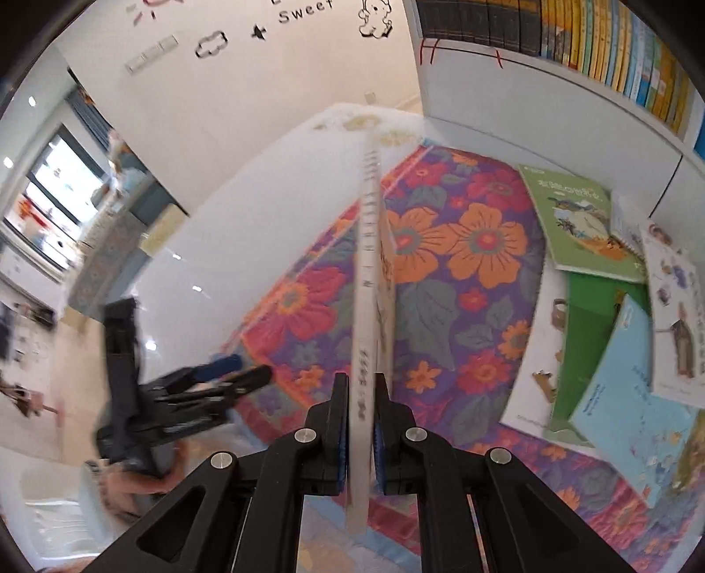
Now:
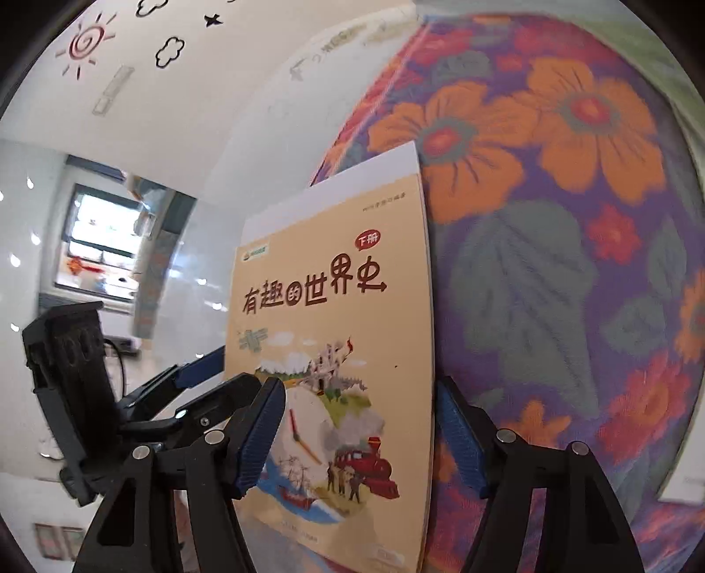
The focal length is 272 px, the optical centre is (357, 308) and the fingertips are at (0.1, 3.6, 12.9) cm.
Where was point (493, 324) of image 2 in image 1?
[407, 328]
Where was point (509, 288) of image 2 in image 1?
[418, 315]
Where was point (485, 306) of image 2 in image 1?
[406, 321]
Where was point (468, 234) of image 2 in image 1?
[405, 290]
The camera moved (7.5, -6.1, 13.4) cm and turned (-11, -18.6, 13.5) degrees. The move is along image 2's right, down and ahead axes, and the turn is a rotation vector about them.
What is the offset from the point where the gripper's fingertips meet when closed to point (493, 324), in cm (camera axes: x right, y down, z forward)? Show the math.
Same point in image 1: (407, 328)
Lens distortion: small
Without the rotation = (407, 328) rotated by (11, 18.6, -13.5) degrees = (506, 249)
Shift in y = 249 - 324 = -75 px
Pixels from centre = 249 - 308 = -59 px
Depth = (focal length × move down - pixels from centre × move ahead) / shift = (272 × (-6.1) - (-59) × 13.4) / (-75) = (-1659.2 - (-790.6)) / (-75) = -868.6 / (-75) = 11.6 cm
Right of the camera ≈ 6.4 cm
Down from the camera ≈ 0.8 cm
Offset = (right, down, depth) - fingertips = (6.4, 0.8, 11.6) - (0.1, 3.6, 12.9) = (6.3, -2.8, -1.3) cm
Between the fingers? no
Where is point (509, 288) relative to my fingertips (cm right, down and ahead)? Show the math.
Same point in image 1: (418, 315)
Lens distortion: large, but it mostly cancels out here
Without the rotation = (418, 315) rotated by (11, 18.6, -13.5) degrees = (517, 231)
Shift in y = 231 - 288 = -57 px
Pixels from centre = 231 - 308 = -77 px
Depth = (focal length × move down - pixels from centre × move ahead) / shift = (272 × (-6.1) - (-77) × 13.4) / (-57) = (-1659.2 - (-1031.8)) / (-57) = -627.4 / (-57) = 11.0 cm
Right of the camera ≈ 6.9 cm
Down from the camera ≈ -0.9 cm
Offset = (right, down, depth) - fingertips = (6.9, -0.9, 11.0) - (0.1, 3.6, 12.9) = (6.8, -4.5, -1.9) cm
Between the fingers? no
